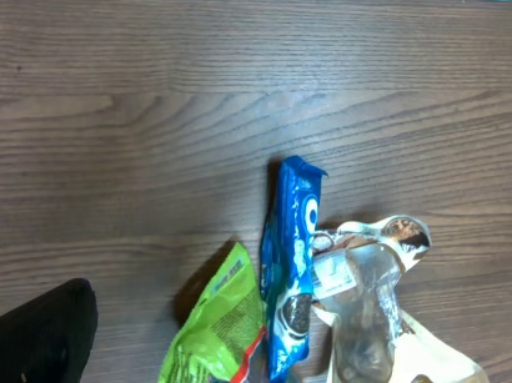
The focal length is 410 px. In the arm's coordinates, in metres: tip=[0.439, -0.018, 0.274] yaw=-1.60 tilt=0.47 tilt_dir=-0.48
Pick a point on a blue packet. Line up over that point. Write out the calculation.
Blue packet: at (286, 252)
Where the gripper would land: (235, 185)
Error right in the image ≈ 0.040 m
Error up in the image ≈ -0.053 m
Image right, in the arm's axes = (cos(yaw), sin(yaw)) = (cos(-1.60), sin(-1.60)) = (-0.029, -1.000)
Image up, in the arm's axes = (-sin(yaw), cos(yaw)) = (1.000, -0.029)
Move = error right · image right + error up · image up = 0.040 · (-0.029, -1.000) + (-0.053) · (1.000, -0.029) = (-0.054, -0.038) m
Target = tip + move = (0.439, -0.018) + (-0.054, -0.038) = (0.385, -0.056) m
Distance to move = √((-0.054)² + (-0.038)²) = 0.066 m
Lined up before the move (within 0.02 m)? 0.066 ≥ 0.02, so no
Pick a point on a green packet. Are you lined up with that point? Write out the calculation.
Green packet: at (217, 343)
Where the gripper would land: (235, 185)
Error right in the image ≈ -0.017 m
Error up in the image ≈ -0.115 m
Image right, in the arm's axes = (cos(yaw), sin(yaw)) = (cos(-1.60), sin(-1.60)) = (-0.029, -1.000)
Image up, in the arm's axes = (-sin(yaw), cos(yaw)) = (1.000, -0.029)
Move = error right · image right + error up · image up = -0.017 · (-0.029, -1.000) + (-0.115) · (1.000, -0.029) = (-0.115, 0.020) m
Target = tip + move = (0.439, -0.018) + (-0.115, 0.020) = (0.324, 0.002) m
Distance to move = √((-0.115)² + 0.020²) = 0.117 m
Lined up (within 0.02 m)? 0.117 ≥ 0.02, so no
